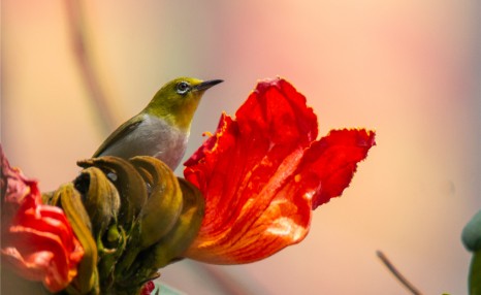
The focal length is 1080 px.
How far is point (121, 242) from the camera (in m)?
0.51
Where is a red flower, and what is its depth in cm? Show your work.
Position in the image: (268, 175)
Endpoints: (196, 258), (316, 118)
Apparent size = √((316 - 196)² + (258 - 118)²) = 184 px
Real size ≈ 9.5 cm
Distance = focal length · real size / apparent size = 1080 · 9.5 / 184 = 55.8 cm
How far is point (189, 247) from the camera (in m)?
0.54
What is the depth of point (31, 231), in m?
0.49
